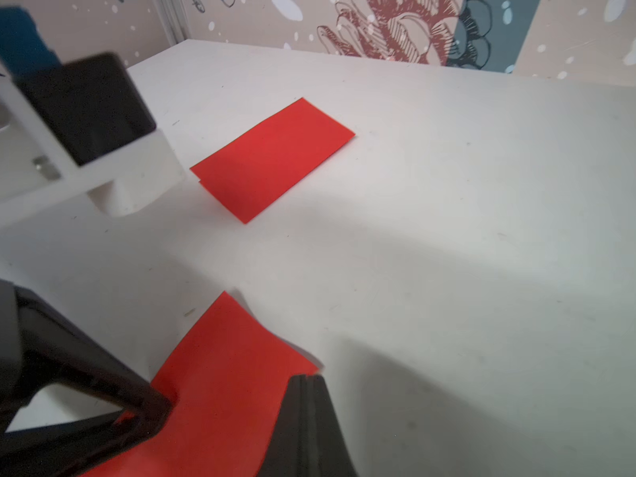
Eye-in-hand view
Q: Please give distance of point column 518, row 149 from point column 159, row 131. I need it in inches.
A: It comes to 11.6 inches.
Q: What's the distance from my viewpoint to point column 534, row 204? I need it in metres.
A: 0.214 metres, roughly.
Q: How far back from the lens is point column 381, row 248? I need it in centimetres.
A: That's 19.3 centimetres.
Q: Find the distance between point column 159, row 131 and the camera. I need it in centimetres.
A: 9.6 centimetres or so.
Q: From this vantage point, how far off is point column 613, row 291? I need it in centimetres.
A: Depth: 16.8 centimetres.
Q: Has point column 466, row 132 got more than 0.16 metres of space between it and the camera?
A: Yep
